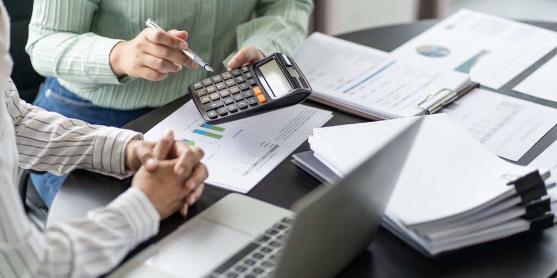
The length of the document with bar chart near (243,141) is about 0.27 m.
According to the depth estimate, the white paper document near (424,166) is 1.18 m from the camera.
